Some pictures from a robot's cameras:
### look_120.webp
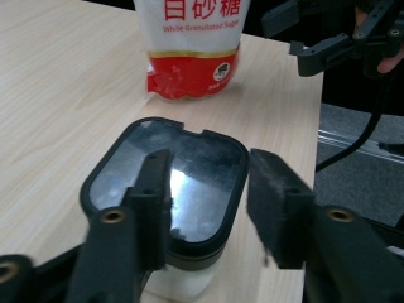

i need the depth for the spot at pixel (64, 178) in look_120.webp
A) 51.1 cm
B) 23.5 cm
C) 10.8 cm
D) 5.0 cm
B)
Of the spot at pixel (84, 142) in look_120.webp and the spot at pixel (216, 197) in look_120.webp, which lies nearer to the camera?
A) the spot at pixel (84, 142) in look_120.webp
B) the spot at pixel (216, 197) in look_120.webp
B)
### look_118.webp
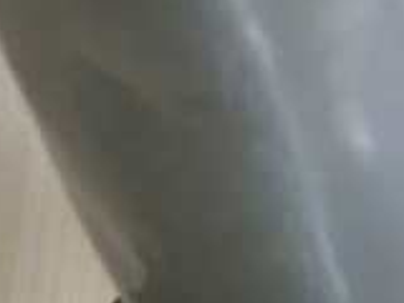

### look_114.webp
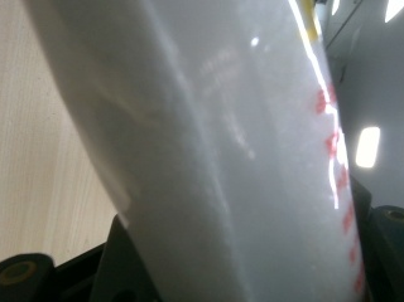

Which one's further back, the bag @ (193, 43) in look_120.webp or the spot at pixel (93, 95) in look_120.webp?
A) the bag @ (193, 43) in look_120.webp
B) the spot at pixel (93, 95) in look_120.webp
B)
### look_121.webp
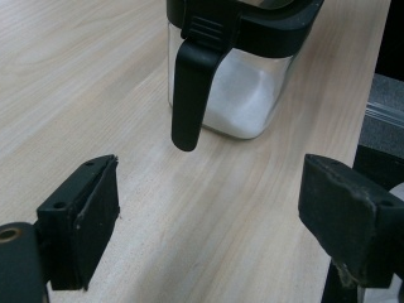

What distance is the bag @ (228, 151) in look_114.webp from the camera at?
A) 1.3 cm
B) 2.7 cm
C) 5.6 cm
C)
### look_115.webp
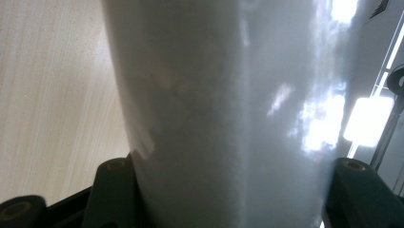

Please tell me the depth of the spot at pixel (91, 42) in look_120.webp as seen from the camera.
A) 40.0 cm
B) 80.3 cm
A)
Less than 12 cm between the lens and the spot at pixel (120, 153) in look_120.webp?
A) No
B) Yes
A)
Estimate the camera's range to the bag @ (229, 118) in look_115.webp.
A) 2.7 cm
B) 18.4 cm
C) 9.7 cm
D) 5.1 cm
D)
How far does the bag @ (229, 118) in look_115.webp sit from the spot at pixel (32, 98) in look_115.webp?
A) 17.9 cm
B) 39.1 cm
A)
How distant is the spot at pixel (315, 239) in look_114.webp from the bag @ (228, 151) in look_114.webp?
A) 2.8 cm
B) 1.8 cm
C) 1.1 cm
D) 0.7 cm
A)
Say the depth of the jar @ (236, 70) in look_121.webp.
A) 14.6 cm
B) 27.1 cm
A)
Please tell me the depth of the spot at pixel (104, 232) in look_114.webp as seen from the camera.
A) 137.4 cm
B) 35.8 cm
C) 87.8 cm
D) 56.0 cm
B)
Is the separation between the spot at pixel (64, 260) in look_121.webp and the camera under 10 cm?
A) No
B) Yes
B)
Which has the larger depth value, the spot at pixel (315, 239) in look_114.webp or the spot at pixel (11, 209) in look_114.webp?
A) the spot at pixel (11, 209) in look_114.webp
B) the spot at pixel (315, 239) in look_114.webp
A)
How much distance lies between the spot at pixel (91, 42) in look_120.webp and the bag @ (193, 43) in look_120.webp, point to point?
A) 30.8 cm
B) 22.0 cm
B)
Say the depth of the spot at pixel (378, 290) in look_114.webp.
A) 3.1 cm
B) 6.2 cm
B)
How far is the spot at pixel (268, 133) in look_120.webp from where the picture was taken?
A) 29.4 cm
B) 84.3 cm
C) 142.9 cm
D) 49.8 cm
A)
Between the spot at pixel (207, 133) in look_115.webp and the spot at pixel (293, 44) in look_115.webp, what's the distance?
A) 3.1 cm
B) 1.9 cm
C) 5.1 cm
A)
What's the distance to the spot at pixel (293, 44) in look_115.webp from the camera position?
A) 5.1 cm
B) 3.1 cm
A)
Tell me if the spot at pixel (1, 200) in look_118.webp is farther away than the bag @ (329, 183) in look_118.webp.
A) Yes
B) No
A)
